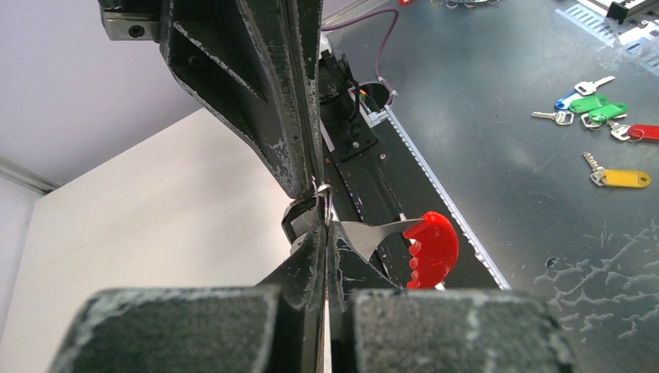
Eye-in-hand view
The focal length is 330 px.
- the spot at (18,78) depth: 0.680 meters
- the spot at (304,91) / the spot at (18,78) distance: 0.868 meters
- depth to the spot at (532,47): 0.561 meters
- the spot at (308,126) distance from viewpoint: 0.122 meters
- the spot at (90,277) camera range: 0.652 meters
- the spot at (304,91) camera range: 0.118 meters
